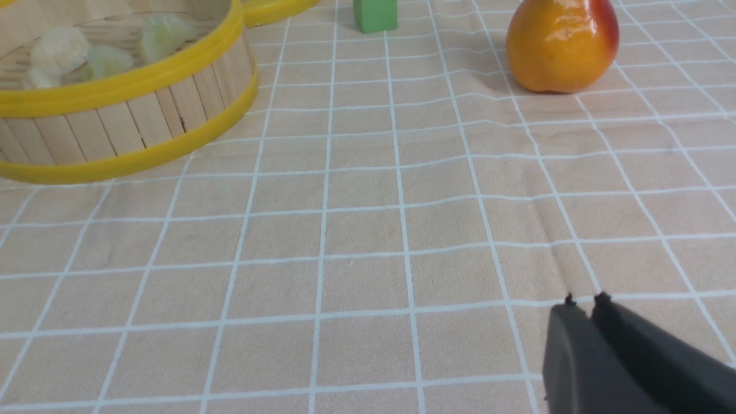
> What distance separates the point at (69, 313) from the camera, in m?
0.279 m.
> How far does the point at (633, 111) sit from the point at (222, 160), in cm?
30.2 cm.
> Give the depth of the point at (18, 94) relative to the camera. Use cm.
31.3 cm.
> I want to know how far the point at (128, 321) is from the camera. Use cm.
27.4 cm.
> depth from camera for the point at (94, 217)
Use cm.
33.3 cm.
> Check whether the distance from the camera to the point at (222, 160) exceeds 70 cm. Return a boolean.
False
